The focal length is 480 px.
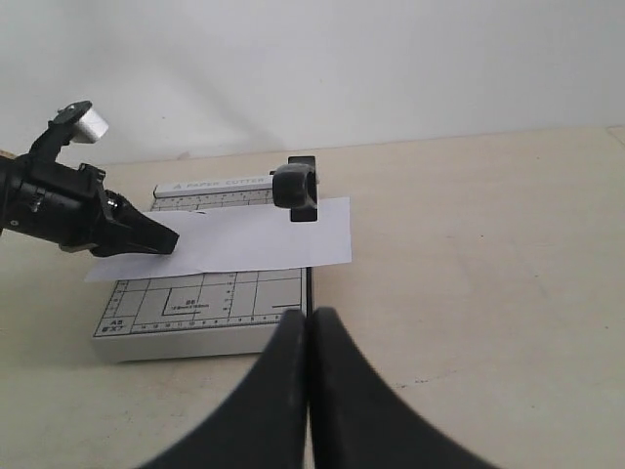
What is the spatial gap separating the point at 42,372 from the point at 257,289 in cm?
20.0

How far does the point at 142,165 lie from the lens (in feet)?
2.357

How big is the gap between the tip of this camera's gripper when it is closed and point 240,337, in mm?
291

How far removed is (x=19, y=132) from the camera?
700 millimetres

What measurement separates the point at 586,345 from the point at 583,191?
0.226 m

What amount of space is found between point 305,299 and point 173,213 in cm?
20.7

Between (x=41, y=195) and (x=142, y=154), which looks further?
(x=142, y=154)

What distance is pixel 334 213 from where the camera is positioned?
511 millimetres

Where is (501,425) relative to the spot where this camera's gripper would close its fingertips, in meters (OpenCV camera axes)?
(0.134, 0.117, 0.222)

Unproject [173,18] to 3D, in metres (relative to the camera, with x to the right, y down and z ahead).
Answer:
(-0.168, -0.239, 0.592)

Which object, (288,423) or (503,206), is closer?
(288,423)

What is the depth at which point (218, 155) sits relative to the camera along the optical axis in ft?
2.349

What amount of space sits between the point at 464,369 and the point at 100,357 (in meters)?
0.301

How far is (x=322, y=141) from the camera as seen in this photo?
2.285ft

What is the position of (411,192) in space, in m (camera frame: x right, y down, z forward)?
(0.122, -0.026, 0.587)

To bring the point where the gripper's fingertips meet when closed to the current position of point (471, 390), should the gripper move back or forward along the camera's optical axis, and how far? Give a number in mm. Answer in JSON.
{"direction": "forward", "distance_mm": 247}

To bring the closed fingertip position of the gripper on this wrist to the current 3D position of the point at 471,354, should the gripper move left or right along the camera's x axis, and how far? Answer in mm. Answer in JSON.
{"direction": "right", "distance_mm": 130}

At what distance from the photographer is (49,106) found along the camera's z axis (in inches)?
26.46

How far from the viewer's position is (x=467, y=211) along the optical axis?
545 mm

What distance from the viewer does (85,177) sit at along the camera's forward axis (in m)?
0.384

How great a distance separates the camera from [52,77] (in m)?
0.646

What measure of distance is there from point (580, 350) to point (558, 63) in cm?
39.0

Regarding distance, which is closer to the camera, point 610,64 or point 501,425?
point 501,425

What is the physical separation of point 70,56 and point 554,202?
617 mm

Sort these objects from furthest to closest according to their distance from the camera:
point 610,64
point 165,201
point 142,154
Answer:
1. point 142,154
2. point 610,64
3. point 165,201

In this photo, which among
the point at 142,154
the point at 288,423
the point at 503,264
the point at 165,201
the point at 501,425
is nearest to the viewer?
the point at 288,423

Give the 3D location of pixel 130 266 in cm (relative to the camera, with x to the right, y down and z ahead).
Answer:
(-17.5, 5.0, 46.7)
